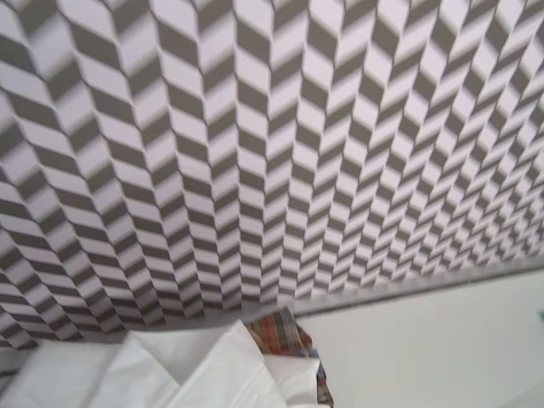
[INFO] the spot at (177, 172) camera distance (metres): 0.328
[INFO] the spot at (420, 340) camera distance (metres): 0.511
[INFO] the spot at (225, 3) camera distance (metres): 0.245
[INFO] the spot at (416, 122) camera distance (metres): 0.356
